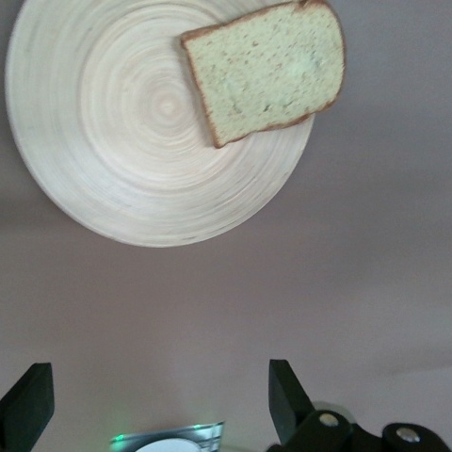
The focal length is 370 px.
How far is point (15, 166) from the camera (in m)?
0.383
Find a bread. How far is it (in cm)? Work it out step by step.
Pixel: (267, 71)
Edges: (200, 91), (344, 46)
Span in pixels = sqrt((344 - 200)^2 + (91 - 46)^2) = 151 px
True span: about 14.0 cm
Depth = focal length * true span / span in pixels = 370 * 14.0 / 151 = 34.3 cm
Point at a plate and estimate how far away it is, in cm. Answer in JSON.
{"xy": [117, 123], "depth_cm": 38.0}
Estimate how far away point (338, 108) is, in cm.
43.7
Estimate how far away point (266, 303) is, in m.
0.542
